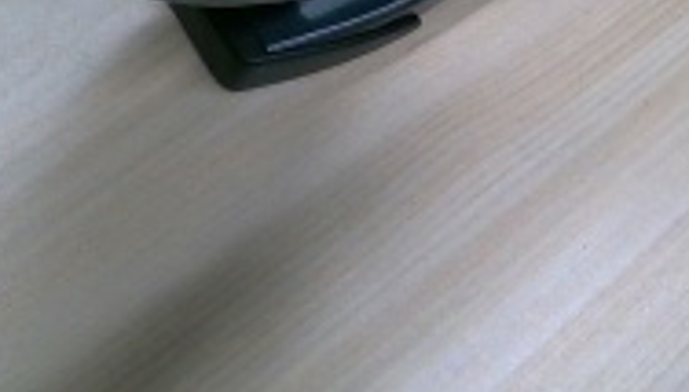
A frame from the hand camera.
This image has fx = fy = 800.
[request] How far off is pixel (295, 327) from whoever took this picture? Tell me briefly.
[reply] The distance between the lens and pixel (295, 327) is 168 millimeters.
[request] distance camera pixel (64, 86)
Tell me briefly.
[reply] The distance from the camera to pixel (64, 86) is 168 millimeters.
[request] I'd like the distance from the camera to pixel (353, 305). Tell me briefly.
[reply] The distance between the lens and pixel (353, 305) is 173 millimeters.
